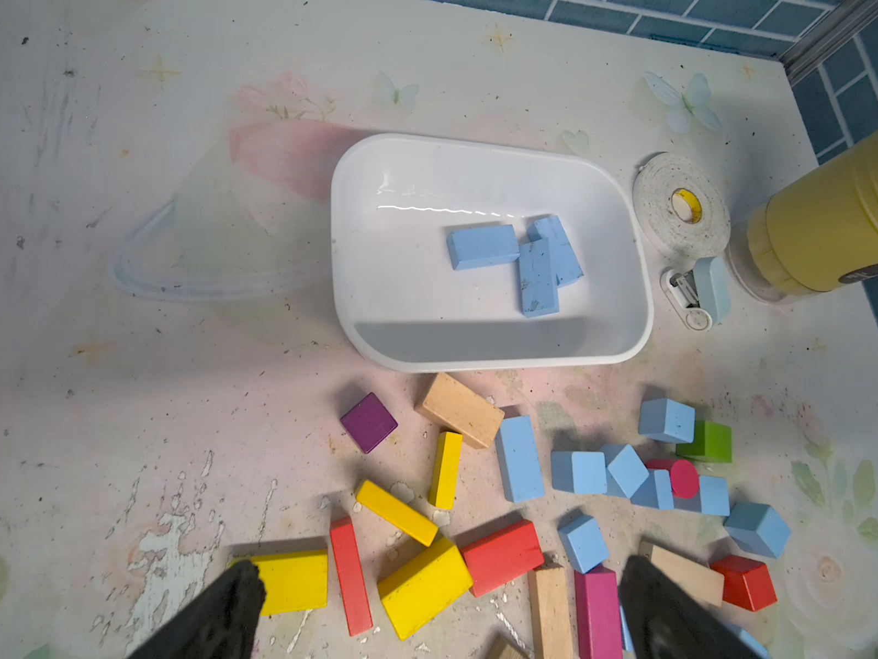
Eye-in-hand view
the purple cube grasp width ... 0.03 m.
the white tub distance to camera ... 0.32 m.
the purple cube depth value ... 0.25 m.
